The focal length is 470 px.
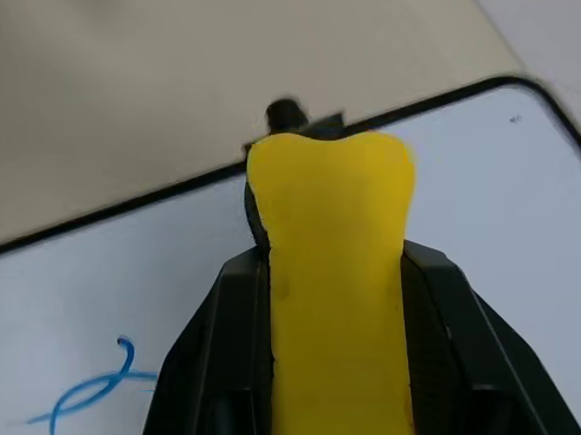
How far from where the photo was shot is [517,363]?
0.07 metres

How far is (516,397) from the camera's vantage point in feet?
0.20

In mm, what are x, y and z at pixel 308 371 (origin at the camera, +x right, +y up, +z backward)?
(3, -27, -80)

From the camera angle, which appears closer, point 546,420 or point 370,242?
point 546,420

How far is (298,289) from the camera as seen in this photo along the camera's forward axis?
86 millimetres

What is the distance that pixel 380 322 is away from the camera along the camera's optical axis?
8.5 cm

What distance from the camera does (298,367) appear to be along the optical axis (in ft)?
0.26

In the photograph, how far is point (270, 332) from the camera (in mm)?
83

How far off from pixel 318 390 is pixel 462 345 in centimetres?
2.6

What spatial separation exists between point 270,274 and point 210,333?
21 millimetres

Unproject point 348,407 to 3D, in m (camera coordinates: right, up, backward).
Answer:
(0.010, -0.032, -0.079)

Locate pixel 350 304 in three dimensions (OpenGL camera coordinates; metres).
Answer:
(0.011, -0.016, -0.085)

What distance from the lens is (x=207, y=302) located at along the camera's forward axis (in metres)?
0.08

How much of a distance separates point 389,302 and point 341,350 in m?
0.01

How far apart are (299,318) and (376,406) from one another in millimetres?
20

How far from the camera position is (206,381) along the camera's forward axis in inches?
2.47

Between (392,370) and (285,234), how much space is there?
3.1 cm

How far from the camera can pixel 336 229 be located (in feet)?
0.29

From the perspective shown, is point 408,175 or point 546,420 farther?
point 408,175

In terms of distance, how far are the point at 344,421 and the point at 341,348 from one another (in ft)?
0.04
